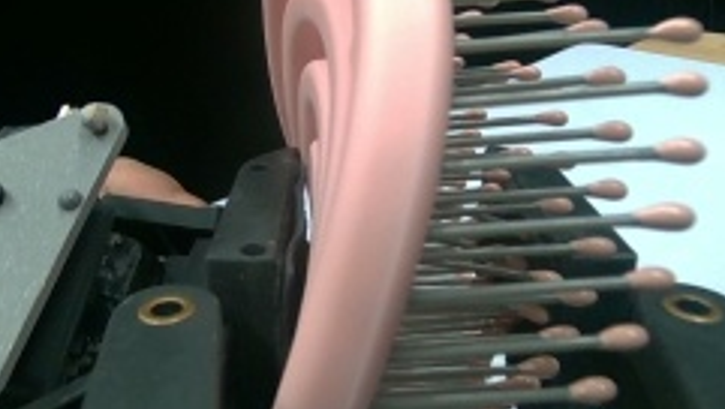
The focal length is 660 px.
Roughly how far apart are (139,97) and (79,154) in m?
1.025

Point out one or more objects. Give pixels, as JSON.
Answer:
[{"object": "bristles", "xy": [542, 206]}]

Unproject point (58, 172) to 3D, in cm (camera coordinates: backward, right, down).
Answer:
(-12.2, -5.8, -0.6)

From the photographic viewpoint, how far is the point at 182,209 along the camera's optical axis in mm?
178

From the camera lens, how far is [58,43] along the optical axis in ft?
3.278

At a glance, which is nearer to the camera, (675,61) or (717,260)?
(717,260)

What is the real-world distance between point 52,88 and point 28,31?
9.5 cm

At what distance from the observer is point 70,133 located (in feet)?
0.405

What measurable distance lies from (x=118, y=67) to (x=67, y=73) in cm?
7.9

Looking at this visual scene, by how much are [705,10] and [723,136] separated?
3.735 feet

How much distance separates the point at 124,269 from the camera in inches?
6.57

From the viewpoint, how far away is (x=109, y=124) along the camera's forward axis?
124mm

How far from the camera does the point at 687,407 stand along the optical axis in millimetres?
60

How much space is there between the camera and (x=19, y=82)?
0.997 m

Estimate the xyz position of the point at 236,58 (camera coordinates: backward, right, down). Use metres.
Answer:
(-1.126, -0.222, -0.257)

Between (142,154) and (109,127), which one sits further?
(142,154)

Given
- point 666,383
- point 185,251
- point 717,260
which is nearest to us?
point 666,383

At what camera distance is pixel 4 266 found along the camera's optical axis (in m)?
0.118
